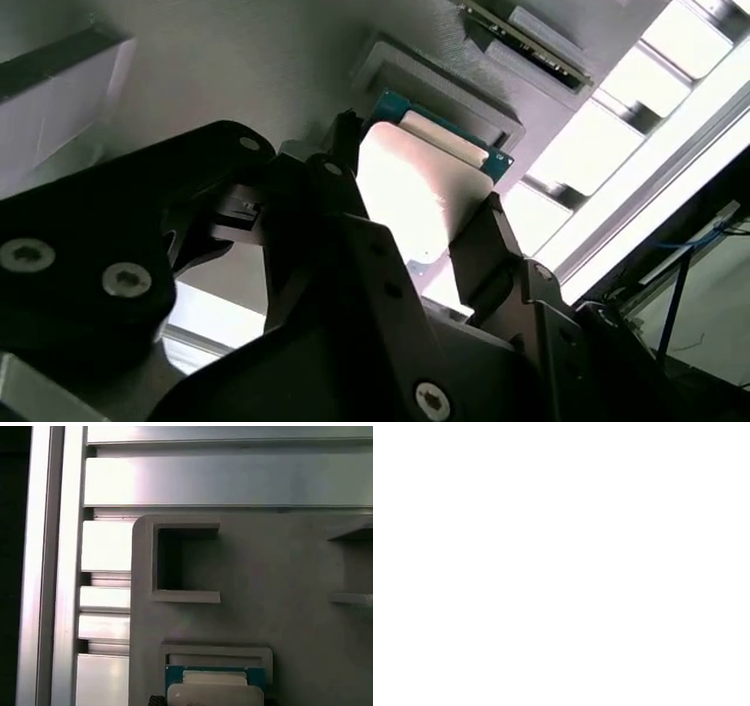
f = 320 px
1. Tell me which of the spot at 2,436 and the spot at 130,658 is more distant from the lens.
the spot at 2,436
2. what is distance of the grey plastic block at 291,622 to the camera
179 millimeters
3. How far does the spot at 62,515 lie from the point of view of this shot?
192 millimeters
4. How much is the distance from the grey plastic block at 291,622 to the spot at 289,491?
74 millimeters
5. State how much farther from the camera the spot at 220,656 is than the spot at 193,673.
28 millimeters
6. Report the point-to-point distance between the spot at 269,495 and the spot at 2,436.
1194 millimeters
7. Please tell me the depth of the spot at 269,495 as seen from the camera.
188 millimeters
